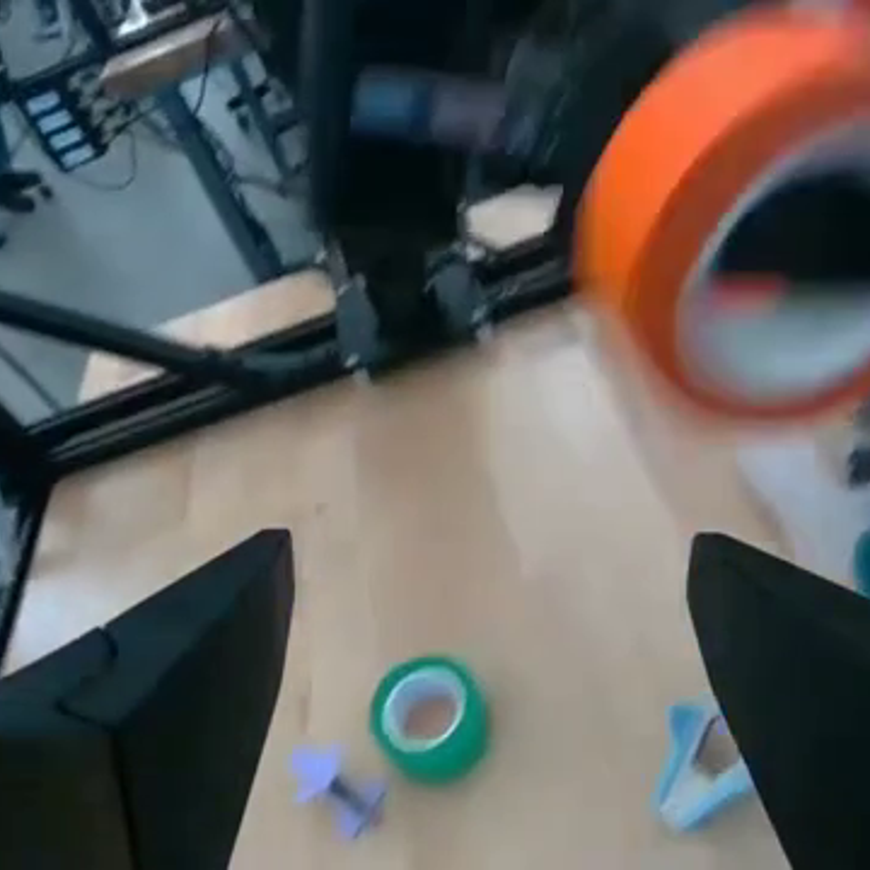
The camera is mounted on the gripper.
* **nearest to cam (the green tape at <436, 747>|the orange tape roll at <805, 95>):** The orange tape roll.
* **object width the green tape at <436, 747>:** 6.1 cm.
